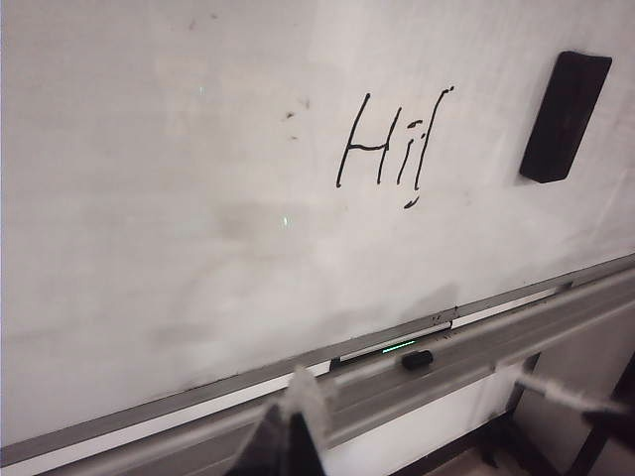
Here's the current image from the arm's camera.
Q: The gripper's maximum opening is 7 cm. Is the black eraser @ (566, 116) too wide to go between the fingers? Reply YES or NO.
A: NO
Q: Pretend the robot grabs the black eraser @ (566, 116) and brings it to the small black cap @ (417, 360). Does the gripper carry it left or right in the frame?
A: Left
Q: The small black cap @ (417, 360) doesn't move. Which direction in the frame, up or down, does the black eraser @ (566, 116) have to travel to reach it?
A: Down
